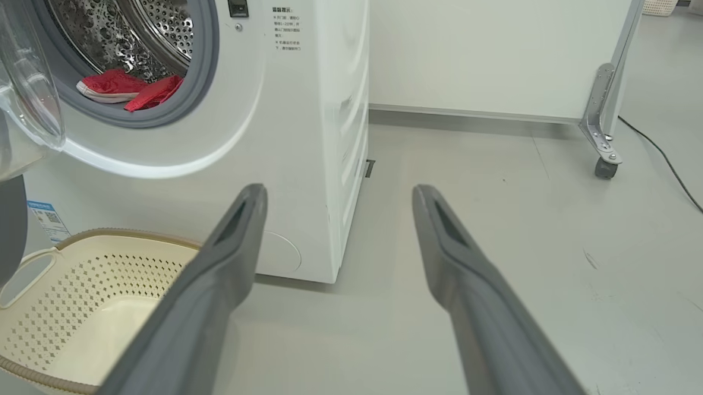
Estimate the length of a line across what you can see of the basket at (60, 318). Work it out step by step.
Actual size: about 21.5 cm
Endpoints: (18, 376), (125, 231)
Size in pixels = sqrt((125 - 18)^2 + (376 - 231)^2) = 180 px
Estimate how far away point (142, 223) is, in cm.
58.8
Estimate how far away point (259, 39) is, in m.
0.40
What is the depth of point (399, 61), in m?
0.92
